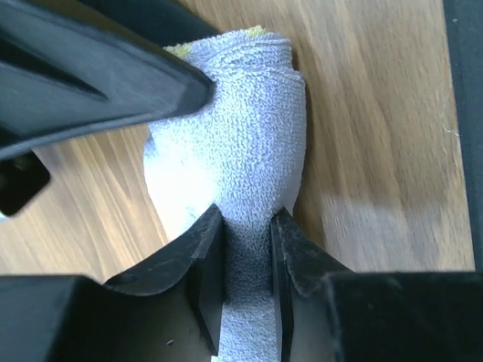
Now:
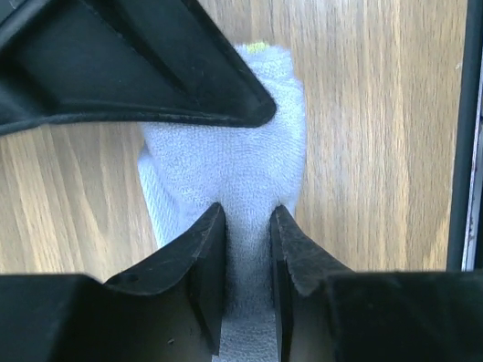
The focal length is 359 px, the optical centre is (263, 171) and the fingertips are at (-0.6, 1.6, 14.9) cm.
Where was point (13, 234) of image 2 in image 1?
[68, 224]
